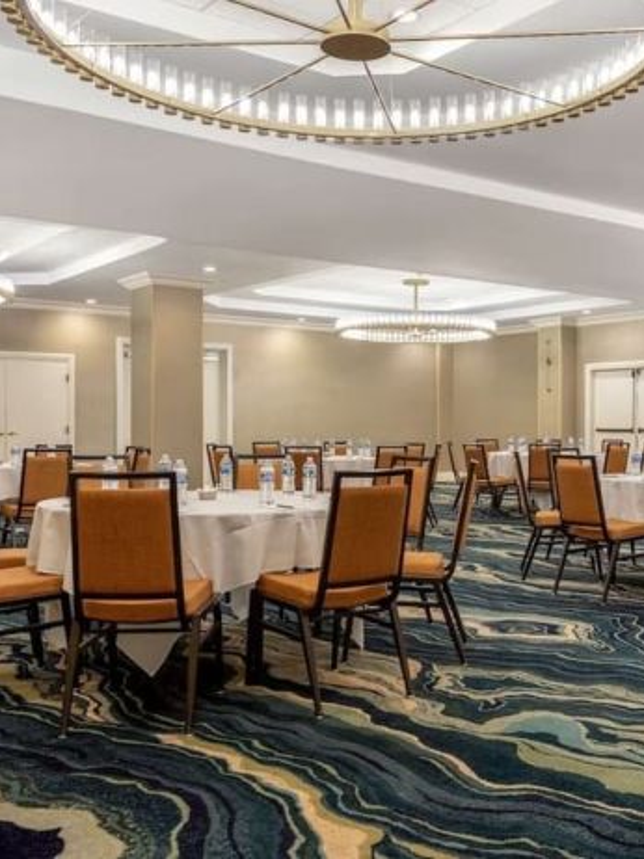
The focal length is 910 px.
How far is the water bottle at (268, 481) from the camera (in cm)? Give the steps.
Edge pixels: (267, 463), (267, 505)
Real size ≈ 20.5 cm
Size in pixels = 505 − 463 = 42 px
Depth = focal length × real size ÷ size in pixels = 910 × 20.5 ÷ 42 = 444.2 cm
